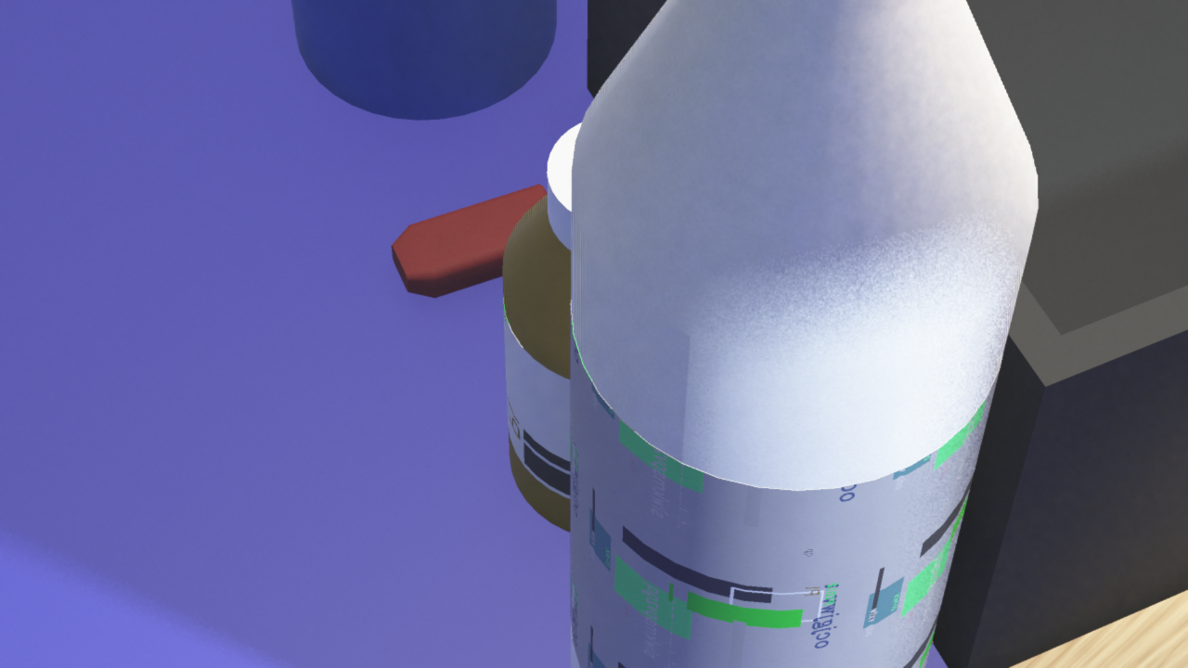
Which sits closer to the camera, the spot at pixel (949, 610) or the spot at pixel (799, 142), in this frame? Return JSON.
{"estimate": "spot at pixel (799, 142)"}

What is the distance between the spot at pixel (17, 562) and the spot at pixel (842, 452), measured point to point in centimetres? Return JSON.
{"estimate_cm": 24.8}

Distance of the spot at pixel (842, 452) from the lens in centimetres? Return JSON.
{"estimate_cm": 39.3}

what is distance of the spot at pixel (1005, 482) to the camera
Use centimetres. Return JSON.
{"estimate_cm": 48.4}

How far is the spot at pixel (986, 449) from where the picture was taken in centimetres? Return JSON.
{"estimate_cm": 48.7}

is the spot at pixel (640, 513) behind the spot at pixel (17, 562) depth-wise
Return JSON.
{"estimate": false}

How far does the spot at pixel (1005, 482) sit from the spot at pixel (640, 513) in centimetres? Return JSON.
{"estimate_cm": 9.4}

